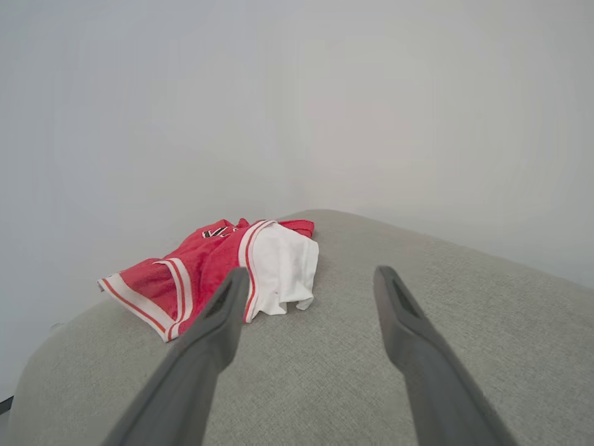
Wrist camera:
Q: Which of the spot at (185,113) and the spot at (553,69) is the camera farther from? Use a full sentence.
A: Measured from the camera, the farther of the spot at (185,113) and the spot at (553,69) is the spot at (185,113).
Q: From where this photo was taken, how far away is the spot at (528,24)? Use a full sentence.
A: The spot at (528,24) lies at roughly 0.324 m from the camera.
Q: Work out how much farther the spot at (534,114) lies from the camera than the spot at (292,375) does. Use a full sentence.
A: Behind the spot at (292,375), at a greater camera distance, sits the spot at (534,114), by 0.118 m.
